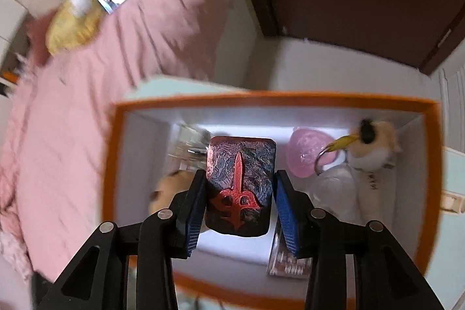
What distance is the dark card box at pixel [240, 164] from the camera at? Roughly 10 cm from the viewpoint.
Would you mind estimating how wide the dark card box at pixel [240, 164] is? Around 3 cm across.
